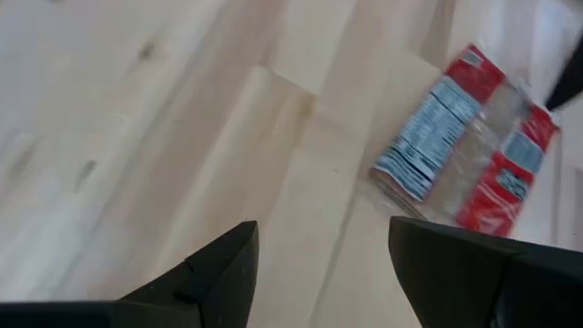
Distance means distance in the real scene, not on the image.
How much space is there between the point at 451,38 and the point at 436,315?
28.1cm

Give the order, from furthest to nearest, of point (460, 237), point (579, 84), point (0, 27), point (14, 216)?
point (579, 84) → point (0, 27) → point (14, 216) → point (460, 237)

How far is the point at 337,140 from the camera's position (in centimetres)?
22.0

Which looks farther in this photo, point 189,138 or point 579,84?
point 579,84

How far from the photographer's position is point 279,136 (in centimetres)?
20.6

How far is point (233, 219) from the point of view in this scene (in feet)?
0.58

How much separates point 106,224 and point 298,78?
0.466ft

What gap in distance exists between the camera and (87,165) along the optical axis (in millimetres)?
163

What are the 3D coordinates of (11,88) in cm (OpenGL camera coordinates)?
(-13.6, 3.7, -16.4)

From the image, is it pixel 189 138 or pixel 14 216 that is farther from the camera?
pixel 189 138

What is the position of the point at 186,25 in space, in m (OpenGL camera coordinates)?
(-0.064, 0.084, -0.209)

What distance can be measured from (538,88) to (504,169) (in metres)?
0.13

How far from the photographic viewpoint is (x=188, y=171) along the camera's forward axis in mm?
179

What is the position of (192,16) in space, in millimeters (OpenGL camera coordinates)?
(-61, 92, -212)

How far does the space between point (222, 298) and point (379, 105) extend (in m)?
0.20

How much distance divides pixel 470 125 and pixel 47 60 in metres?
0.27

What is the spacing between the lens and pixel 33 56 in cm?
17.2

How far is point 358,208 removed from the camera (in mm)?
207

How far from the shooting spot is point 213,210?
176 mm

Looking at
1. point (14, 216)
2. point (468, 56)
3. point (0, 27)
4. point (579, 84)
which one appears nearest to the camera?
point (14, 216)

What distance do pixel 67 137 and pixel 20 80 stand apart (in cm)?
3.7

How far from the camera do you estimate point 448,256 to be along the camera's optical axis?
0.07m

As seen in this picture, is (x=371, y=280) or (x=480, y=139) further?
(x=480, y=139)
